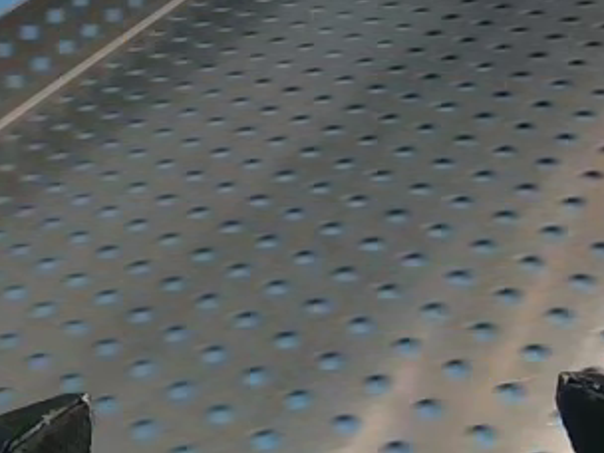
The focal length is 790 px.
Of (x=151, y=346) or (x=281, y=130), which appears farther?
(x=281, y=130)

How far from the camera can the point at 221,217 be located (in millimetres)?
270

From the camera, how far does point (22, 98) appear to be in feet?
1.113

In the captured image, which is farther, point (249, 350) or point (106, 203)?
point (106, 203)

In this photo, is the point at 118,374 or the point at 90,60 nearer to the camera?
the point at 118,374

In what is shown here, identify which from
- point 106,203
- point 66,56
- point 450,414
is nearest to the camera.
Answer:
point 450,414

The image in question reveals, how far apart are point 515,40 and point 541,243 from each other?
11.6 cm

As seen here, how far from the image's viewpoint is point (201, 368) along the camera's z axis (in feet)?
0.727

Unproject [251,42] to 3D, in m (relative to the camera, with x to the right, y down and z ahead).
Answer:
(-0.023, -0.080, 0.352)

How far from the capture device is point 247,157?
29.3 cm

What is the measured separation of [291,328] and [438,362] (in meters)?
0.044

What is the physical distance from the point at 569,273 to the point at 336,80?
13.3cm

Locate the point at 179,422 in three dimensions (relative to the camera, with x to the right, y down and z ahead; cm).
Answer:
(-3.4, 5.4, 20.8)

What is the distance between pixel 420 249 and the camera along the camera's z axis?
9.71 inches

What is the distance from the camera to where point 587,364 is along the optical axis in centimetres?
20.9

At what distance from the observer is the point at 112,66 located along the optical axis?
0.353 meters

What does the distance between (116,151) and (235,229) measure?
70 millimetres

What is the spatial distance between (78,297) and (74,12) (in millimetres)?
167

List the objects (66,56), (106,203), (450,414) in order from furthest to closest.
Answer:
(66,56) → (106,203) → (450,414)

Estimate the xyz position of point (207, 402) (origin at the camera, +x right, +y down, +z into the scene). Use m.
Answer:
(-0.026, 0.049, 0.212)

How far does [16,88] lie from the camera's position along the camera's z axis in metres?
0.339

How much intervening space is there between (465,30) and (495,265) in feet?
0.451

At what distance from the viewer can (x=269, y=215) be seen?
268mm
